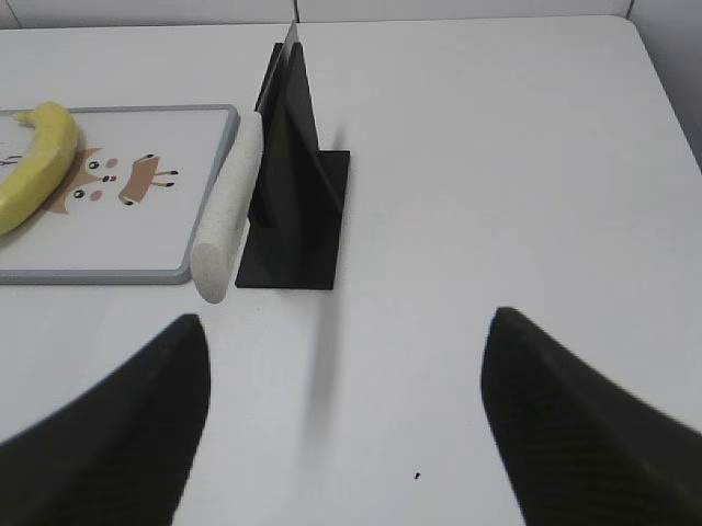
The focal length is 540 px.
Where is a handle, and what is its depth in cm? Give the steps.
Location: (227, 225)
Edge pixels: (208, 200), (247, 211)
Size in the image = sqrt((247 - 208)^2 + (211 - 200)^2) = 41 px
Actual size ≈ 2.2 cm
Depth = focal length * actual size / size in the image = 540 * 2.2 / 41 = 29.0 cm
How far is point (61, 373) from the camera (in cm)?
39.2
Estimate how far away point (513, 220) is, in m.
0.448
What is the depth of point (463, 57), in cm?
59.8
